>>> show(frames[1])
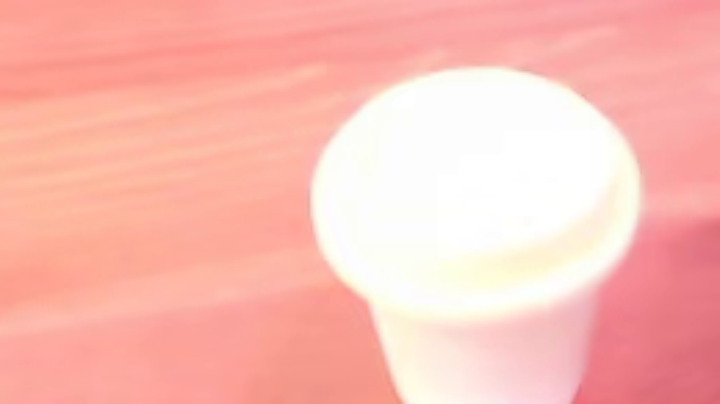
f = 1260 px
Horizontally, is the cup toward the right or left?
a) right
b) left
a
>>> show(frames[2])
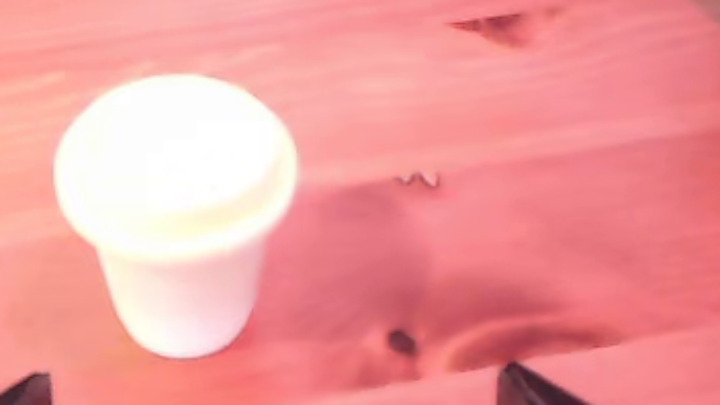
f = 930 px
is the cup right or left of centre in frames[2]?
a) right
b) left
b
